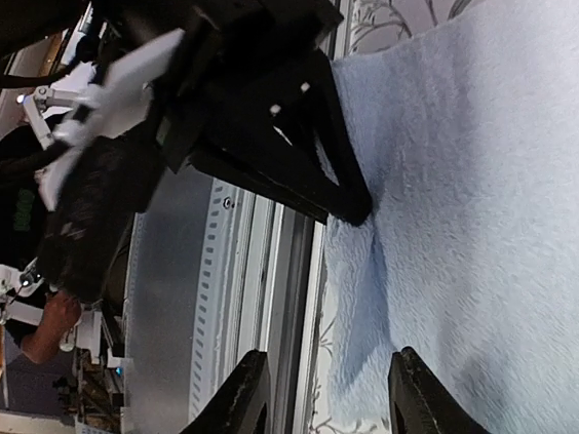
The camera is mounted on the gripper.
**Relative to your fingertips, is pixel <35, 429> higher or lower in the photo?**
Lower

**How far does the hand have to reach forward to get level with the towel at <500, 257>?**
2.8 centimeters

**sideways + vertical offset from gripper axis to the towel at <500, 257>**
Right by 6.1 centimeters; up by 1.6 centimeters

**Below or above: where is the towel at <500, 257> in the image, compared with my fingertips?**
Above

